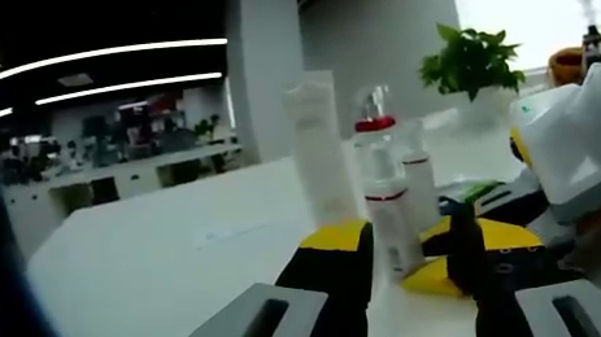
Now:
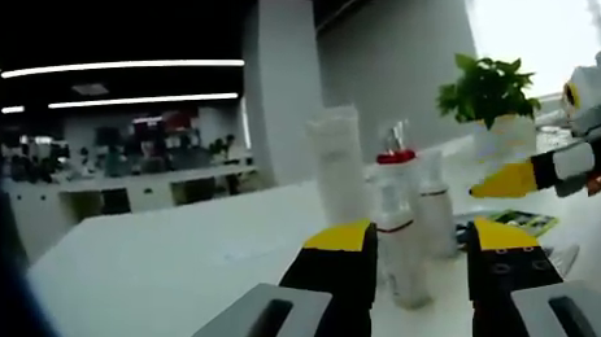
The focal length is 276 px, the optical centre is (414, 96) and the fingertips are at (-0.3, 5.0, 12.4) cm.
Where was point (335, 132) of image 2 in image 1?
[310, 99]
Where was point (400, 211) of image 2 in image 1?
[396, 178]
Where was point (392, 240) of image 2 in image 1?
[391, 209]
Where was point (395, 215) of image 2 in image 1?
[391, 182]
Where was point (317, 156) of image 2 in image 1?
[292, 123]
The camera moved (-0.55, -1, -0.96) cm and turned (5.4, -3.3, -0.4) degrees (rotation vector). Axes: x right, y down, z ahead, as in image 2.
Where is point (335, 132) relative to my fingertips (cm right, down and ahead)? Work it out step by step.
In image 1: (310, 99)
Lens distortion: small
Corrected for the turn = (310, 99) rotated by (-5.4, 3.3, 0.4) degrees = (327, 124)
Parallax in x = 327 - 335 = -8 px, too small to triangulate
Depth by eye ≈ 25.2 cm
Right of the camera ≈ -7.5 cm
Down from the camera ≈ 3.4 cm
From the fingertips = (right, down, depth) - fingertips = (-7.5, 3.4, 25.2) - (-0.3, 5.0, 12.4) = (-7.2, -1.6, 12.8) cm
Between the fingers? no
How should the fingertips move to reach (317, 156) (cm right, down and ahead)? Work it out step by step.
In image 1: (292, 123)
Lens distortion: small
Corrected for the turn = (292, 123) rotated by (-5.4, 3.3, 0.4) degrees = (309, 148)
Parallax in x = 309 - 317 = -8 px, too small to triangulate
Depth by eye ≈ 24.1 cm
Right of the camera ≈ -9.1 cm
Down from the camera ≈ 5.5 cm
From the fingertips = (right, down, depth) - fingertips = (-9.1, 5.5, 24.1) - (-0.3, 5.0, 12.4) = (-8.8, 0.5, 11.7) cm
Between the fingers? no
